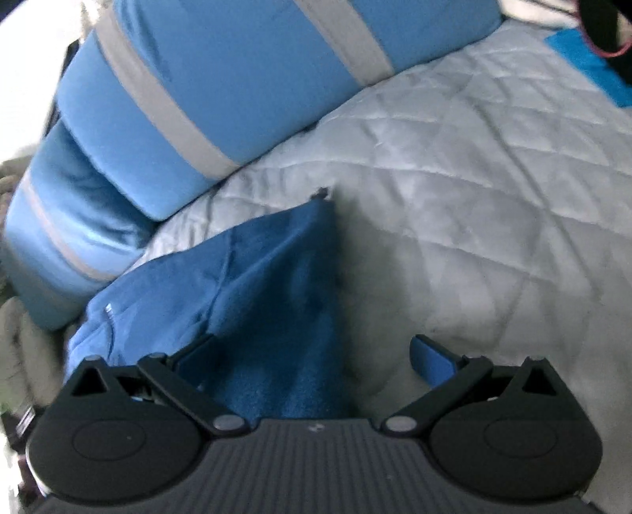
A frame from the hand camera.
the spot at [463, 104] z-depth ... 179 millimetres
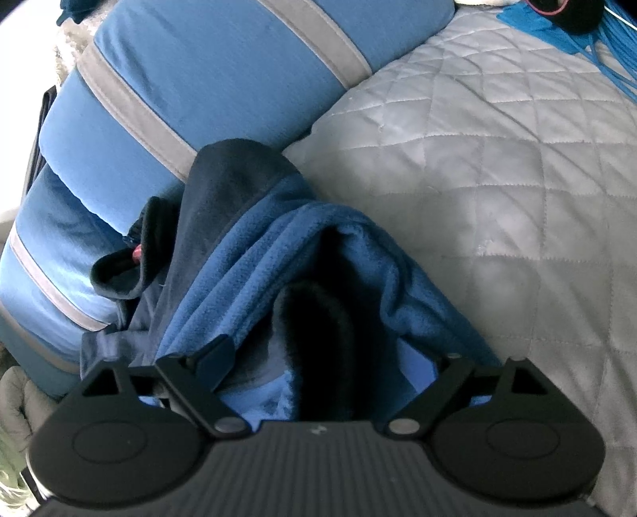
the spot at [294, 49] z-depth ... 253 millimetres
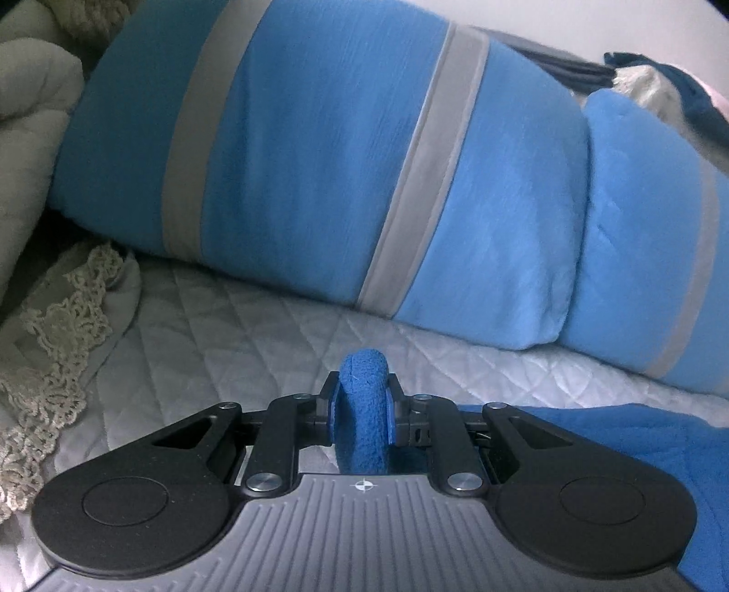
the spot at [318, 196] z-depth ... 263 millimetres
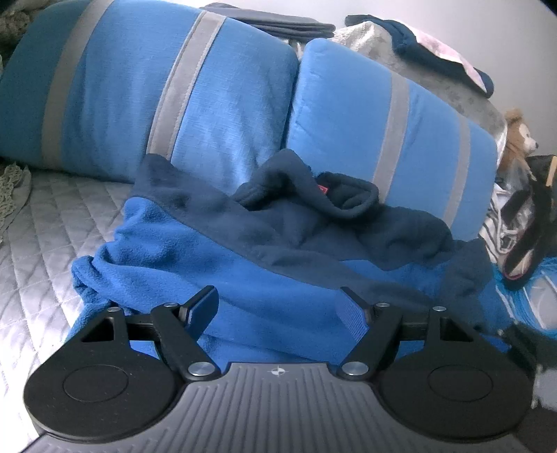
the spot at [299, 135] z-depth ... 416 millimetres
